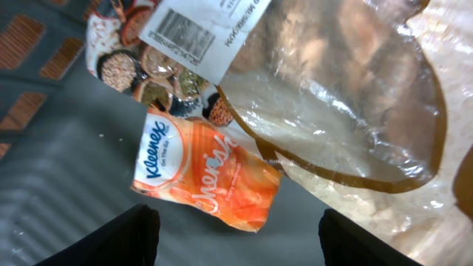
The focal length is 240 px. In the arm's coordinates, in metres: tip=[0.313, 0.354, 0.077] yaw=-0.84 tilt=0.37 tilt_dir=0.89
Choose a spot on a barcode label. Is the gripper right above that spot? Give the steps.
Barcode label: at (178, 29)
Spot straight below the gripper: (239, 193)
Error right in the picture ≈ -0.024 m
Error up in the picture ≈ 0.077 m
Picture right, in the arm's axes = (cos(yaw), sin(yaw)) = (cos(-0.84), sin(-0.84)) = (0.667, -0.745)
Picture up, in the arm's axes = (-sin(yaw), cos(yaw)) = (0.745, 0.667)
Move = error right × picture right + error up × picture up = -0.024 × (0.667, -0.745) + 0.077 × (0.745, 0.667) = (0.041, 0.069) m
New position = tip + move = (0.313, 0.354) + (0.041, 0.069) = (0.354, 0.423) m
Length of the move = √(0.041² + 0.069²) = 0.080 m
Lined up (within 0.02 m)? 0.080 ≥ 0.02, so no
